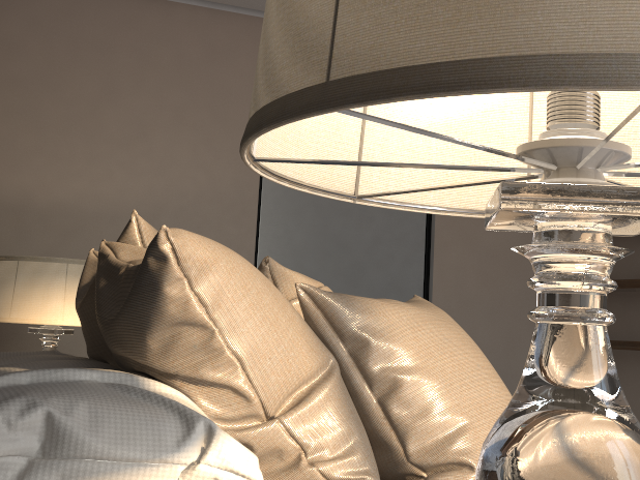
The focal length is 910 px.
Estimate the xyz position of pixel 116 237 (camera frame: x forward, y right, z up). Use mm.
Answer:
(4356, -961, 14)

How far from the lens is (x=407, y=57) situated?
0.45 m

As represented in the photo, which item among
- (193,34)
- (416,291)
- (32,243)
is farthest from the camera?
(416,291)

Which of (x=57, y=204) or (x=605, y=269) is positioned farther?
(x=57, y=204)

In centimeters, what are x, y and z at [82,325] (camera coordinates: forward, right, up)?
(216, -55, -20)

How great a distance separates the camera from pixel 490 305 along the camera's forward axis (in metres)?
5.01

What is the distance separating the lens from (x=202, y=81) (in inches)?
179

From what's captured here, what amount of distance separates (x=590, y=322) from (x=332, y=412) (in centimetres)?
94

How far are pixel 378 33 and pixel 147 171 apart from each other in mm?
4063

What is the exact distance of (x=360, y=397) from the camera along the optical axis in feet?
5.17

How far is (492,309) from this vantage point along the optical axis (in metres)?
5.02

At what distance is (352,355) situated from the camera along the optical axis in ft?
5.22

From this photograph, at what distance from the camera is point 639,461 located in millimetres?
564

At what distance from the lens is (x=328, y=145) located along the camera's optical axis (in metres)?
0.78

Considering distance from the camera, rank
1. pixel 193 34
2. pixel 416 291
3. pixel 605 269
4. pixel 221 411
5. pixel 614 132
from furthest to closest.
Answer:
pixel 416 291 → pixel 193 34 → pixel 221 411 → pixel 605 269 → pixel 614 132

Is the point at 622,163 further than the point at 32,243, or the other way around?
the point at 32,243

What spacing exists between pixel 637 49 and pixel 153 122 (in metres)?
4.19

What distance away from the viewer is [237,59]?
463 cm

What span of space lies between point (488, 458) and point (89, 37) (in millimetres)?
4130

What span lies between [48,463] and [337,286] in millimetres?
3643

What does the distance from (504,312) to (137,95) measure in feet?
7.51

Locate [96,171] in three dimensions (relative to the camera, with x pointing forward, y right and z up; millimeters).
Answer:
(4350, -1055, 328)

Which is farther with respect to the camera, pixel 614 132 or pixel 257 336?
pixel 257 336
